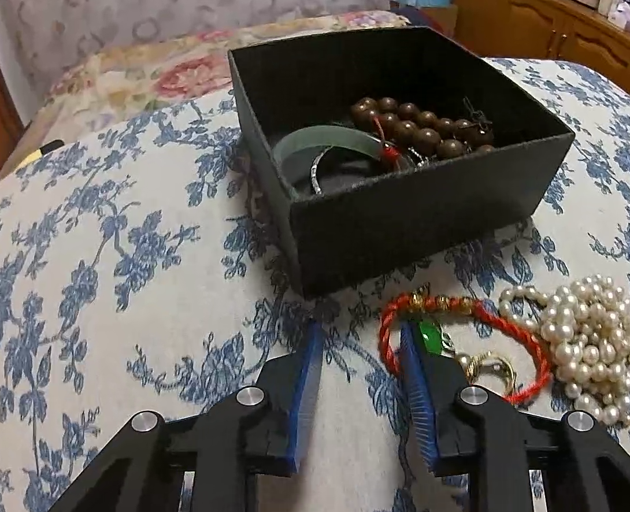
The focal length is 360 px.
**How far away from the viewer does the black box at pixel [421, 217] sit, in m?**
0.122

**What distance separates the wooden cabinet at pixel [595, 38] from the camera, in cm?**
81.4

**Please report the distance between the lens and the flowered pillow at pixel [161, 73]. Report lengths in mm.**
925

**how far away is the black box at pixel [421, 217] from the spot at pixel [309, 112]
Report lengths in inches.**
4.6

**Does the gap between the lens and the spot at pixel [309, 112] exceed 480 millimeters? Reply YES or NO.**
NO

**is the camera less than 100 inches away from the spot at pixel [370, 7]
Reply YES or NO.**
YES

